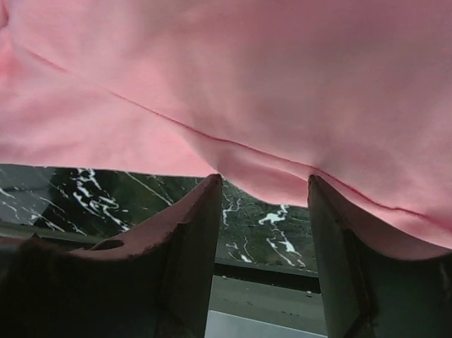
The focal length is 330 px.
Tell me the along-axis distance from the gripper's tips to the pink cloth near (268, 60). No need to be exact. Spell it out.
two centimetres
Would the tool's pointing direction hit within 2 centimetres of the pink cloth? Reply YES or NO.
NO
